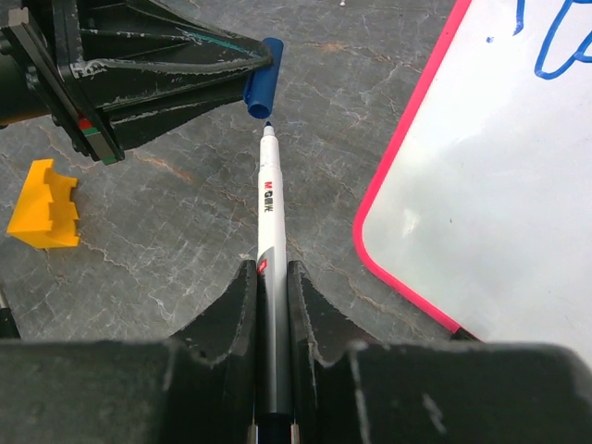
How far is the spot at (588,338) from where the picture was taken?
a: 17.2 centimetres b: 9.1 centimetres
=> a
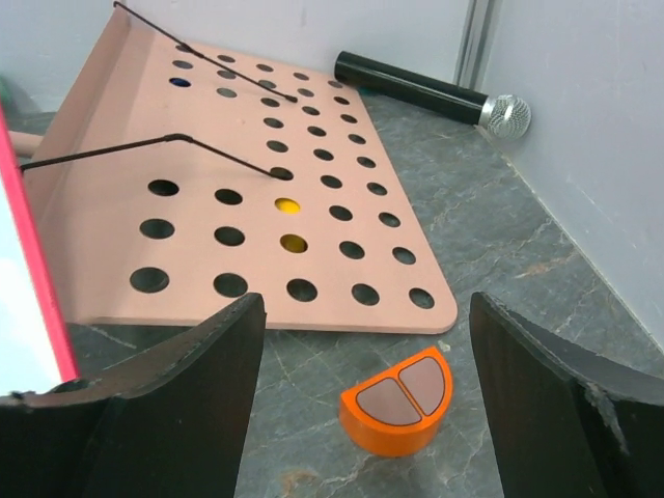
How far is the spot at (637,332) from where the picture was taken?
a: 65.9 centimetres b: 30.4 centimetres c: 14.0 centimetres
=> b
